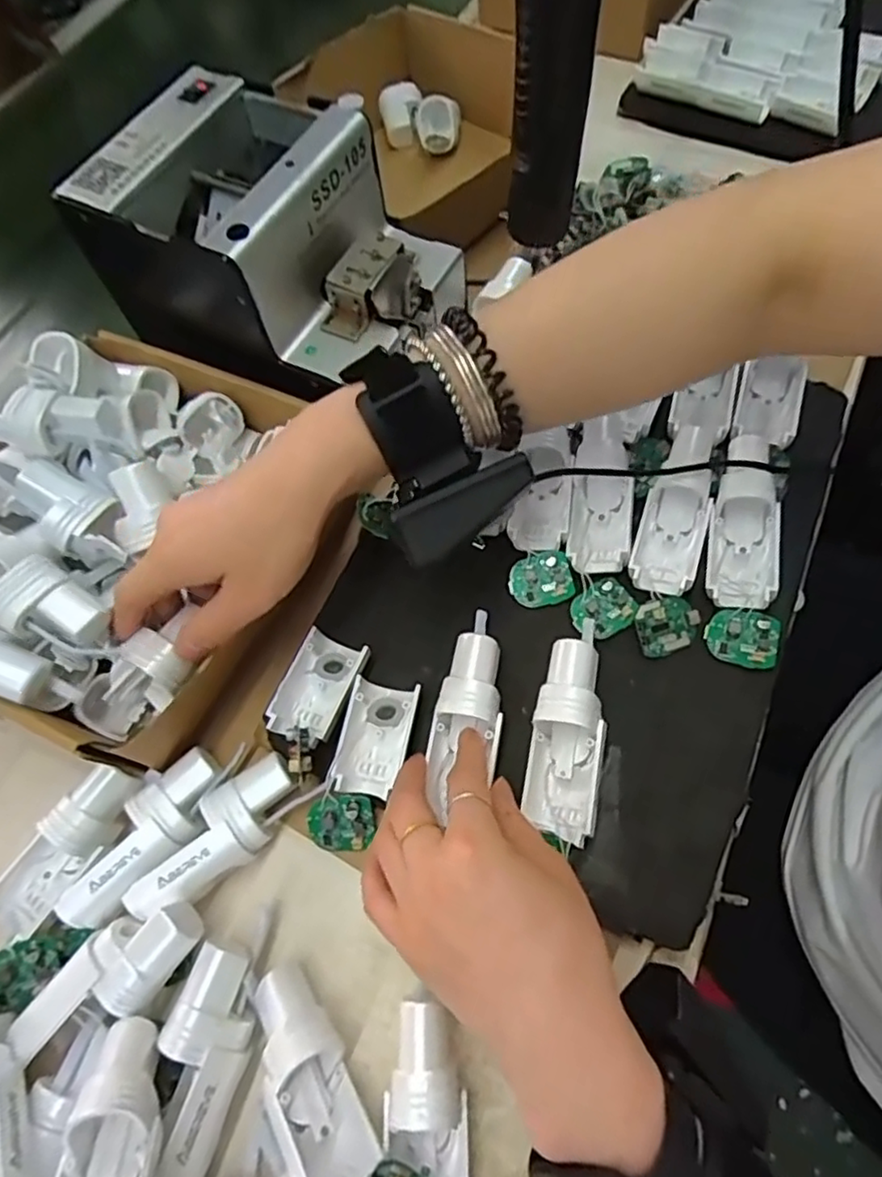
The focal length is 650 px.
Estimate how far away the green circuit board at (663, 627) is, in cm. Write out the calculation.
Opposite edges: (634, 622), (700, 622)
Physical size ≈ 3.6 cm
Size in the image = 700 - 634 = 66 px
Depth = focal length * physical size / size in the image = 650 * 3.6 / 66 = 35.5 cm
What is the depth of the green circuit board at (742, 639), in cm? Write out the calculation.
Opposite edges: (702, 638), (781, 638)
Physical size ≈ 4.1 cm
Size in the image = 781 - 702 = 79 px
Depth = focal length * physical size / size in the image = 650 * 4.1 / 79 = 33.7 cm
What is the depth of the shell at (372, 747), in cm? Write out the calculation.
Opposite edges: (389, 688), (357, 794)
Physical size ≈ 5.6 cm
Size in the image = sqrt((389 - 357)^2 + (794 - 688)^2) = 111 px
Depth = focal length * physical size / size in the image = 650 * 5.6 / 111 = 32.8 cm
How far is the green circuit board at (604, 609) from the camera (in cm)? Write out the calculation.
Opposite edges: (580, 633), (625, 588)
Physical size ≈ 3.5 cm
Size in the image = sqrt((625 - 580)^2 + (633 - 588)^2) = 64 px
Depth = focal length * physical size / size in the image = 650 * 3.5 / 64 = 35.5 cm
